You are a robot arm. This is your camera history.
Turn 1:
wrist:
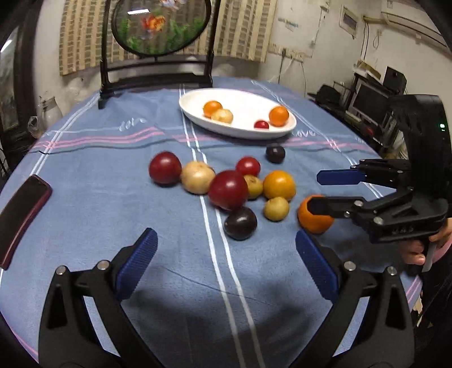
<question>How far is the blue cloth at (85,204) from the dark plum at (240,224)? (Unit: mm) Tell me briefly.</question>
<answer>About 179 mm, straight-line.</answer>
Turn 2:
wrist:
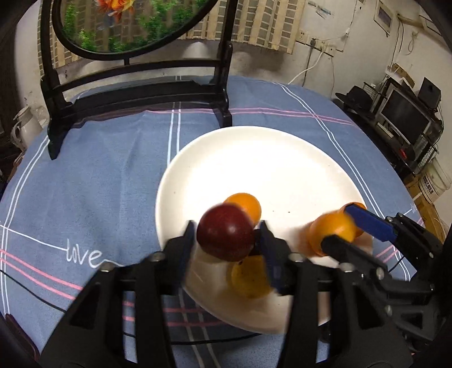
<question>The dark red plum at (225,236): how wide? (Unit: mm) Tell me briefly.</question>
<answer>Probably around 40 mm.</answer>
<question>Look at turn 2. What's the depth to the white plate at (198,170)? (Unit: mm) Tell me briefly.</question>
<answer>Estimated at 195 mm.</answer>
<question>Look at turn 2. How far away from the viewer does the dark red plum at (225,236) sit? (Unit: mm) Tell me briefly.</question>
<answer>Approximately 103 mm.</answer>
